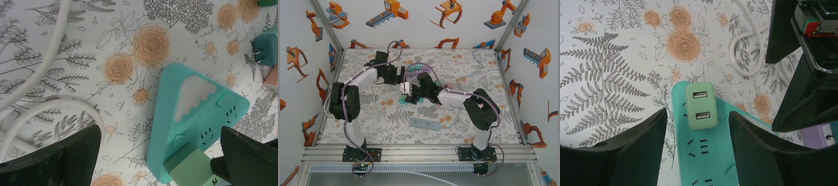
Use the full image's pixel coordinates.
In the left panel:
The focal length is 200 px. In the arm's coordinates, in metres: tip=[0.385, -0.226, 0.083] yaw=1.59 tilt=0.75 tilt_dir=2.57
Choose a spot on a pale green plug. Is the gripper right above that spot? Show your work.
Pale green plug: pixel (192, 176)
Spot straight below the gripper: (129, 106)
Offset right in the picture ≈ 0.038 m
Offset up in the picture ≈ -0.058 m
Picture right, in the arm's axes = (cos(yaw), sin(yaw)) = (cos(1.59), sin(1.59)) = (-0.019, 1.000)
Picture up, in the arm's axes = (-sin(yaw), cos(yaw)) = (-1.000, -0.019)
Move = offset right · picture right + offset up · picture up = 0.038 · (-0.019, 1.000) + (-0.058) · (-1.000, -0.019) = (0.057, 0.039) m
New position = tip + move = (0.385, -0.226) + (0.057, 0.039) = (0.442, -0.187) m
Length of the move = √(0.057² + 0.039²) = 0.069 m
Lined up (within 0.02 m)? 0.069 ≥ 0.02, so no
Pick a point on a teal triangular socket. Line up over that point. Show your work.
Teal triangular socket: pixel (200, 110)
Spot straight below the gripper: (129, 106)
Offset right in the picture ≈ 0.062 m
Offset up in the picture ≈ -0.002 m
Picture right, in the arm's axes = (cos(yaw), sin(yaw)) = (cos(1.59), sin(1.59)) = (-0.019, 1.000)
Picture up, in the arm's axes = (-sin(yaw), cos(yaw)) = (-1.000, -0.019)
Move = offset right · picture right + offset up · picture up = 0.062 · (-0.019, 1.000) + (-0.002) · (-1.000, -0.019) = (0.001, 0.062) m
New position = tip + move = (0.385, -0.226) + (0.001, 0.062) = (0.386, -0.164) m
Length of the move = √(0.001² + 0.062²) = 0.062 m
Lined up before moving (within 0.02 m)? 0.062 ≥ 0.02, so no
